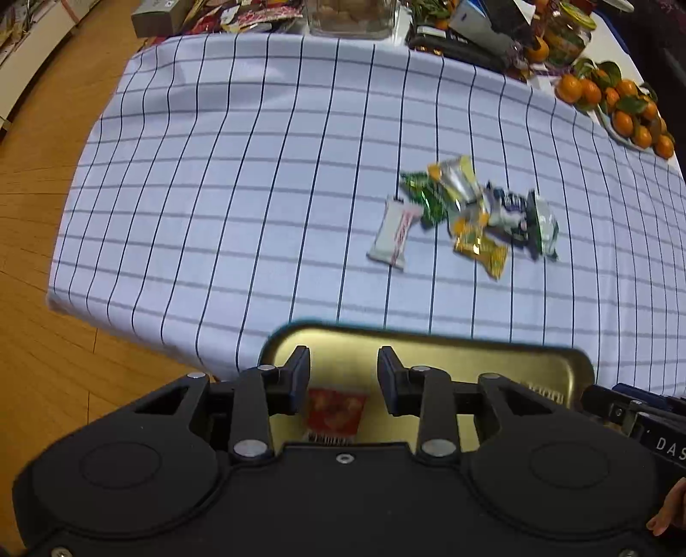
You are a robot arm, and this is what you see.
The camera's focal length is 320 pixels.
Judging by eye, the surface at [257, 435] is 6.4 centimeters from the camera.
Judging by eye, the surface at [516, 104] is 31.3 centimeters from the camera.
Judging by eye, the surface at [478, 213] is 28.0 centimeters from the camera.
Judging by eye, the surface at [500, 47] is 29.2 centimeters from the camera.
Judging by eye, the surface at [609, 322] is 26.7 centimeters from the camera.
Judging by eye, the surface at [426, 228] is 29.0 centimeters from the camera.
The z-distance from the camera to the surface at [252, 75] is 30.3 centimeters.
The surface at [252, 75] and the surface at [426, 228] are 26.2 centimeters apart.
